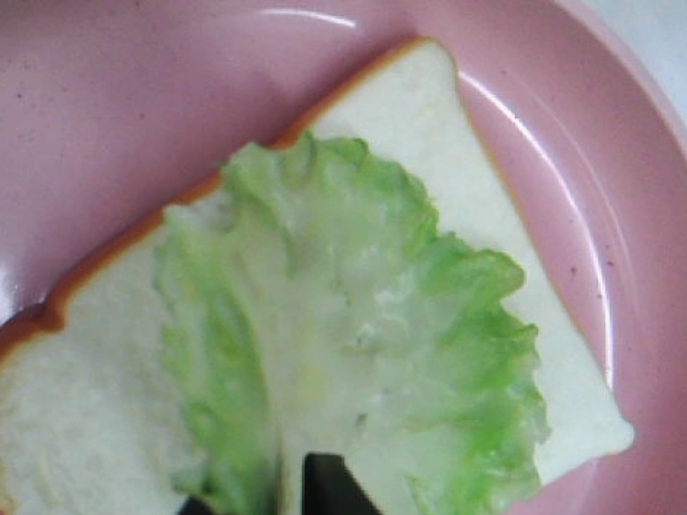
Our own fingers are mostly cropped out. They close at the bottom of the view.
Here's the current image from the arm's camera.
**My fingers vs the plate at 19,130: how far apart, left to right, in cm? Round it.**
Left 5 cm.

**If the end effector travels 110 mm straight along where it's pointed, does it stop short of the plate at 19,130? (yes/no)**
No.

